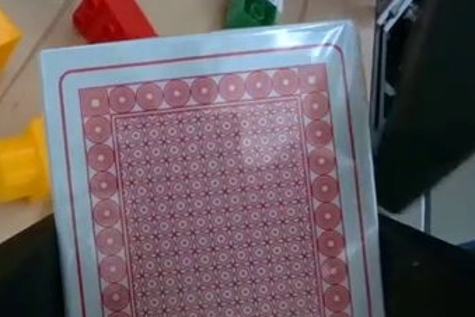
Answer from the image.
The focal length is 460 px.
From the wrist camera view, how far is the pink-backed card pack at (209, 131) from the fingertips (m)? Distance from the claw tips to the pink-backed card pack at (209, 131) is estimated at 0.027 m.
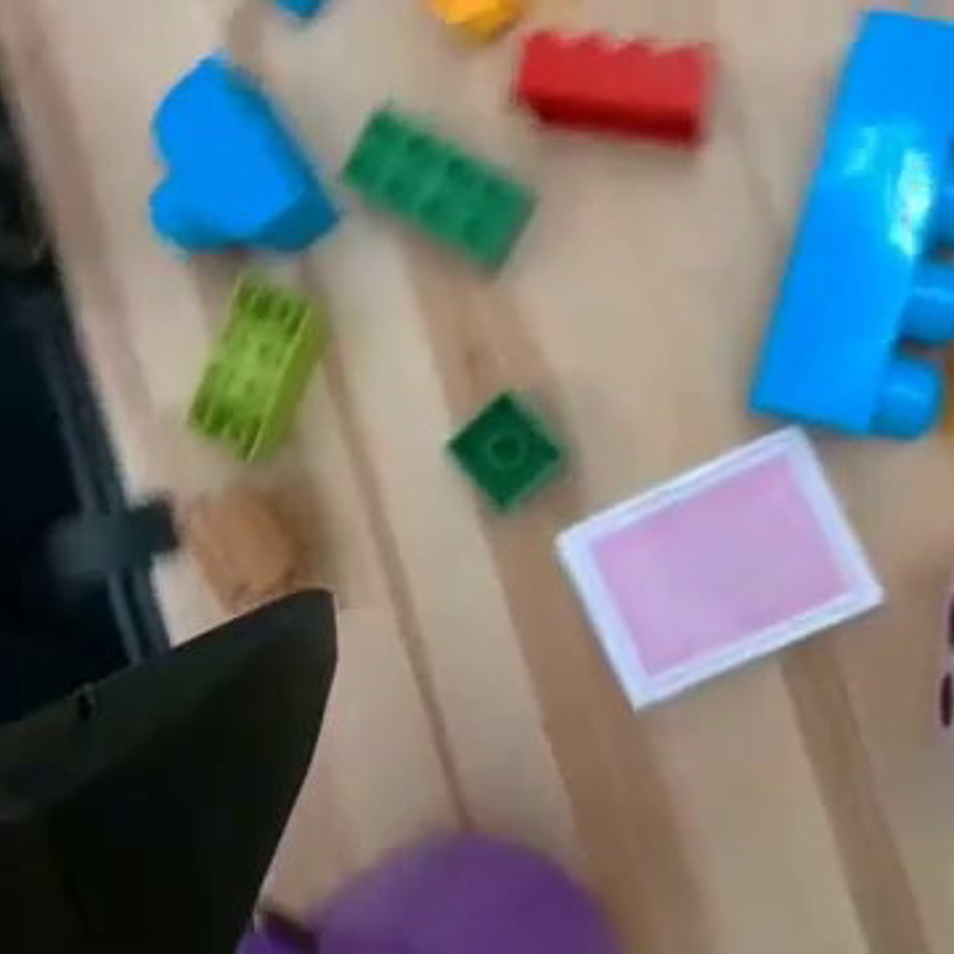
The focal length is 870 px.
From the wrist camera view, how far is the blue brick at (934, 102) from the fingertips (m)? Distance from the claw tips to the blue brick at (934, 102) is estimated at 0.227 m.
